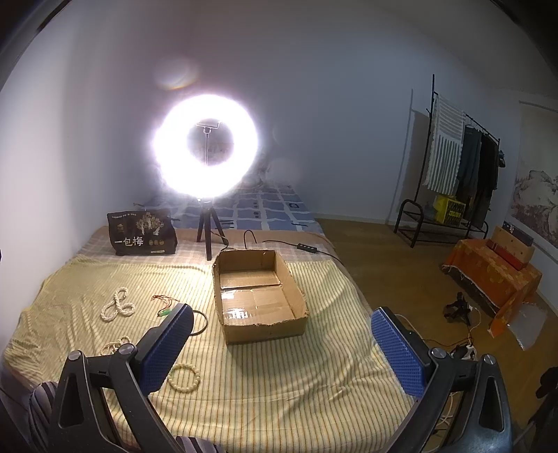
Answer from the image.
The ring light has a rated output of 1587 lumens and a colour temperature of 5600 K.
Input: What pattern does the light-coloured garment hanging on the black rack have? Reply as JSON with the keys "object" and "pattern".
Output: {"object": "light-coloured garment on the rack", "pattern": "stripes"}
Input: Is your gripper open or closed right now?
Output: Your gripper is open.
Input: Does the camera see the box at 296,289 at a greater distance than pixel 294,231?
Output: no
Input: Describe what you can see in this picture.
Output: A glowing ring light on a tripod stands behind a bed covered with a yellowish sheet, where an open cardboard box, a black package and some looped items lie, with a clothes rack and a cloth-covered stand to the right.
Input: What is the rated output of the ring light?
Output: The ring light's rated output is 1587 lumens.
